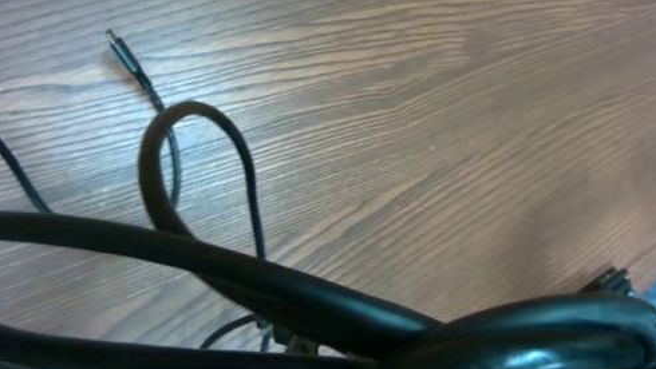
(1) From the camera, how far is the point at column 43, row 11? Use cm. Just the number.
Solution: 29.8
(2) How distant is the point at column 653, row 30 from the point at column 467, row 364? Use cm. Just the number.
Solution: 72.4
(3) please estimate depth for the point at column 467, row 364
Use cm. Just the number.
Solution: 7.0
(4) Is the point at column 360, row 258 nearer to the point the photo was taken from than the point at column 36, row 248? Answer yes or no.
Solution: No.
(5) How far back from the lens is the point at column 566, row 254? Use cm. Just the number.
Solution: 50.0
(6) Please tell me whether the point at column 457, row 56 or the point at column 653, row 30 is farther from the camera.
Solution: point at column 653, row 30
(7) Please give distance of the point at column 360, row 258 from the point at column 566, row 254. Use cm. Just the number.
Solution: 27.7
